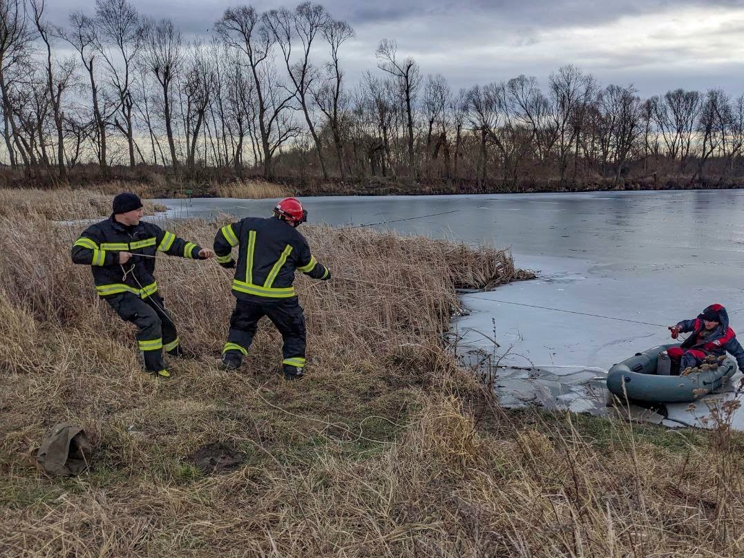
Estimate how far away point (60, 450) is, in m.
3.18
